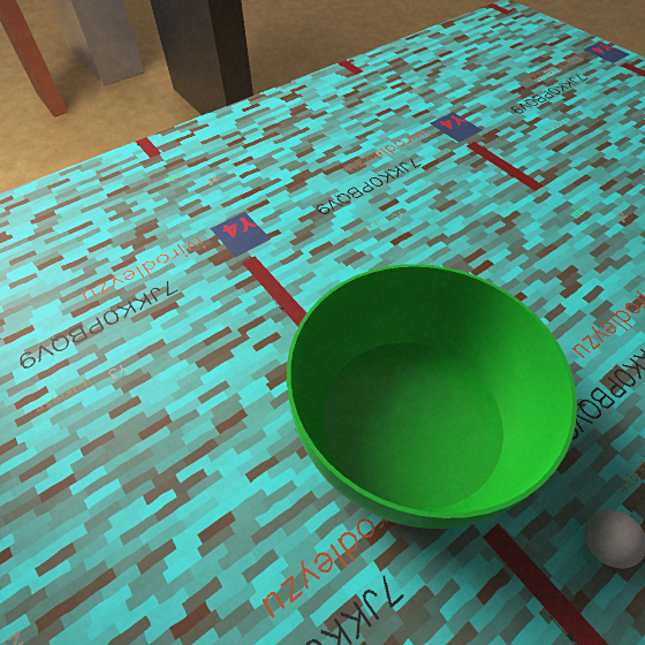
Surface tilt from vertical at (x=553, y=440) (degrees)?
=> 5 degrees.
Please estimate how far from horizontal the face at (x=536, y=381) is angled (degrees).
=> 78 degrees.
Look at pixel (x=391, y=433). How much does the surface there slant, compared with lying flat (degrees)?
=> 0 degrees.
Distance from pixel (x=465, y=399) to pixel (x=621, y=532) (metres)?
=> 0.161 m.
